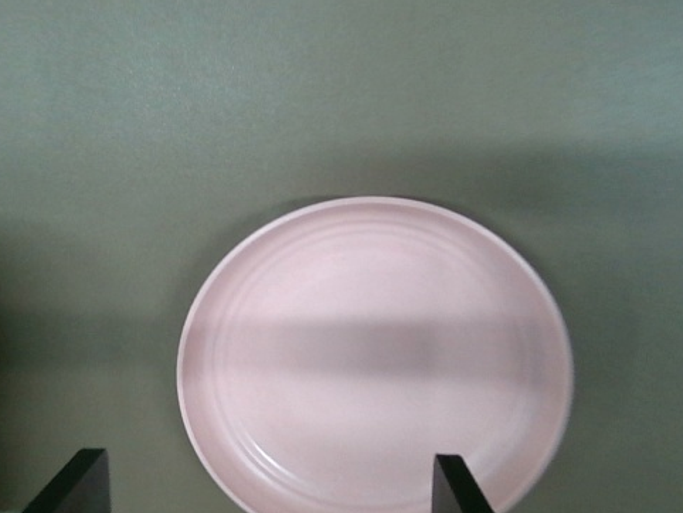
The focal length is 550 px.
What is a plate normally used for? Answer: Serving or holding food.
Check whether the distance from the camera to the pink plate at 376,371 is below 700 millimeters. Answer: Yes
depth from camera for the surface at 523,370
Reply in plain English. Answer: About 297 millimeters.
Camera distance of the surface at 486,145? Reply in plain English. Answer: The depth is 273 millimeters.
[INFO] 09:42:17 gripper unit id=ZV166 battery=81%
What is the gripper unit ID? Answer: ZV166
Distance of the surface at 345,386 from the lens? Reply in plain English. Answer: The surface at 345,386 sits about 301 millimeters away.
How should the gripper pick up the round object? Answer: Grip it gently by the rim and keep it level as you lift.
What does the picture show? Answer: An empty pale pink plate sits on a grey-green surface, with two dark gripper fingers at the bottom edge.
